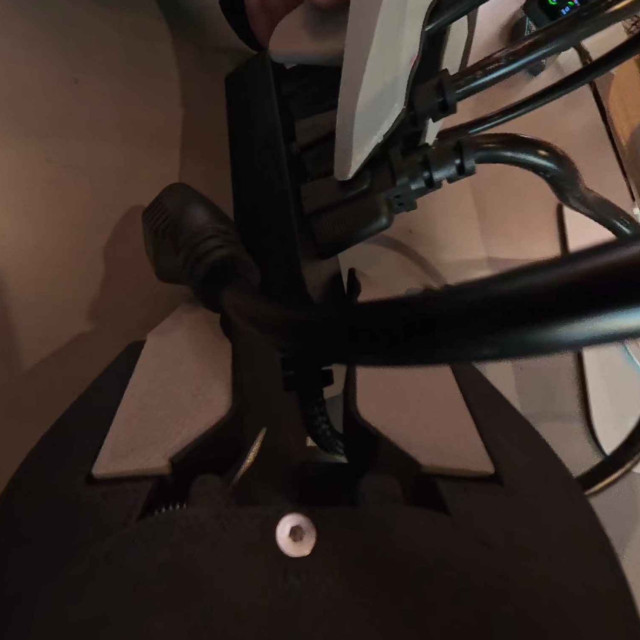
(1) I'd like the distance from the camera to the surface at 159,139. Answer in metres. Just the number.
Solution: 0.16
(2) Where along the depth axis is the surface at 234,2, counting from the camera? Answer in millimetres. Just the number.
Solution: 163
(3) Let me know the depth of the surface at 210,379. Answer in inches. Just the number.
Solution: 3
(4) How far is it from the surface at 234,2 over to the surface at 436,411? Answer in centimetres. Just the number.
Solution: 21
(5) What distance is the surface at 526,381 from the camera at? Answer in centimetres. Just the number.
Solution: 23
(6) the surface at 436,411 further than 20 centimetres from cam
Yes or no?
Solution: no
